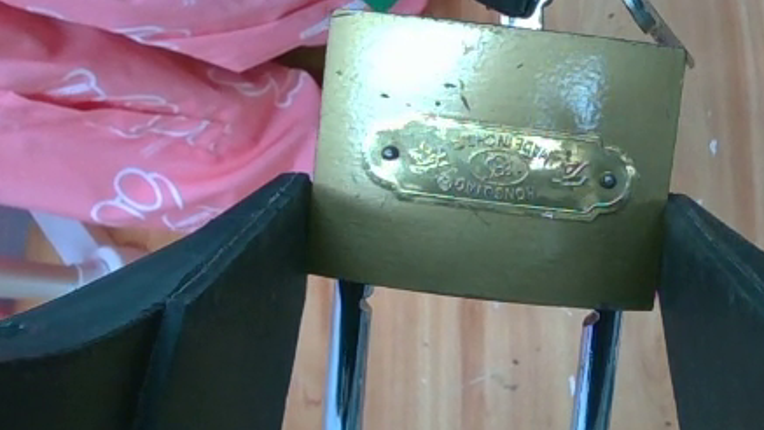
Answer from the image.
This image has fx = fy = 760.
If sunlight bounced off a mirror at the thin key at pixel [668, 35] and landed on the brass padlock, which way in the frame would the reflected light travel, right or left?
(A) left (B) right
Answer:
A
Copying the photo's arrangement of the brass padlock and the thin key at pixel [668, 35] onto a shelf, which side would the thin key at pixel [668, 35] occupy, left or right?
(A) right (B) left
Answer:
A
Reading the photo row by row from the top, which of the thin key at pixel [668, 35] or the brass padlock would you reach first?
(A) the brass padlock (B) the thin key
Answer:
B
After turning the picture upside down, would the brass padlock end up nearer the bottom edge than the thin key at pixel [668, 35]?
(A) yes (B) no
Answer:
B
